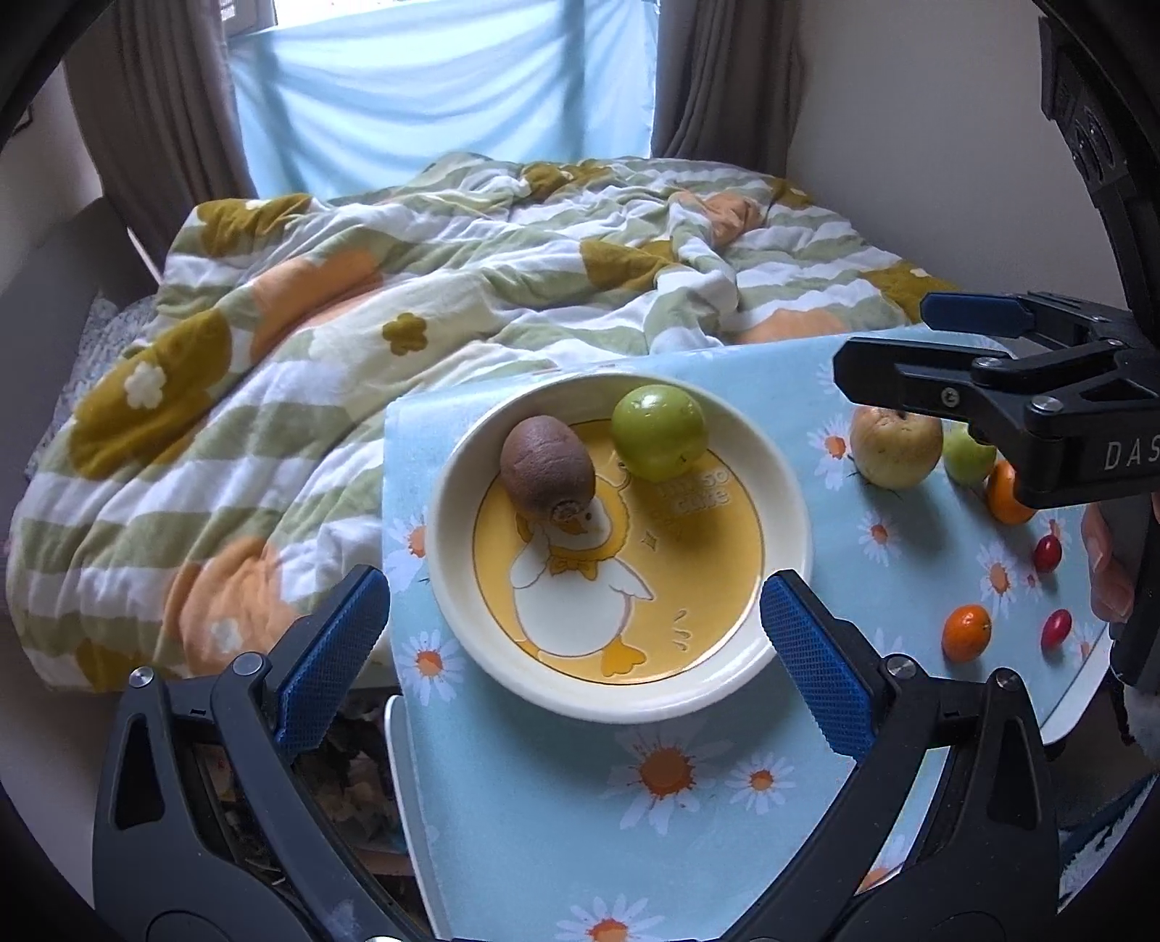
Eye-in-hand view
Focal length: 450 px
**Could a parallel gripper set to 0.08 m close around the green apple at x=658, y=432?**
yes

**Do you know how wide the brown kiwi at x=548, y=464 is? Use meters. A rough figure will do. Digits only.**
0.05

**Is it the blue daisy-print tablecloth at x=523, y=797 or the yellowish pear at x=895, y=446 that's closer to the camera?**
blue daisy-print tablecloth

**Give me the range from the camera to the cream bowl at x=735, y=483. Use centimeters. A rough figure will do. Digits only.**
28

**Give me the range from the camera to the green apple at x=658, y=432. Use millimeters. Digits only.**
247

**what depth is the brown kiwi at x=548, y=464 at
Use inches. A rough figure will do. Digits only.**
9

